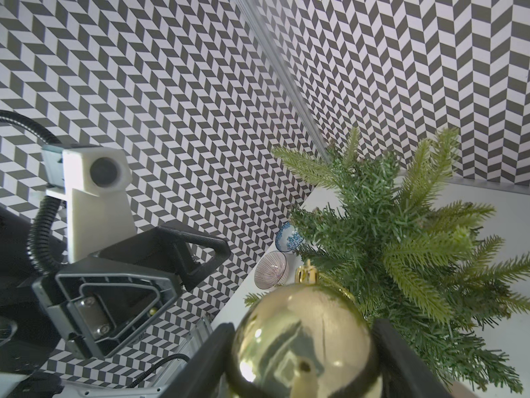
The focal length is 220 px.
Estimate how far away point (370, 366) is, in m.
0.069
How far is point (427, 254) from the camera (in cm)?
16.0
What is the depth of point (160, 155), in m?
0.580
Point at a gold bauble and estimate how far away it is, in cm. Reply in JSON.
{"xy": [303, 349], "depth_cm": 6.6}
